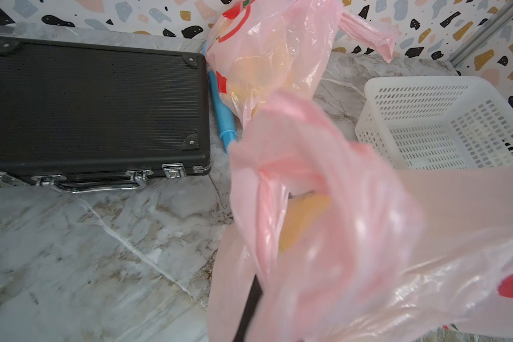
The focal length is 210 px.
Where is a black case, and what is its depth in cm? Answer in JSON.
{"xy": [91, 115], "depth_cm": 28.0}
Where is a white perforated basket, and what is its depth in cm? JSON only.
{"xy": [434, 123], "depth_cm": 51.1}
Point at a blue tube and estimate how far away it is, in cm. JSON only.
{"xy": [227, 127], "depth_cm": 35.1}
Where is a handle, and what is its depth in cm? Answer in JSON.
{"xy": [138, 177], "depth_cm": 27.9}
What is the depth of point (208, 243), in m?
0.30
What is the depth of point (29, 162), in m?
0.24
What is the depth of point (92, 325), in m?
0.24
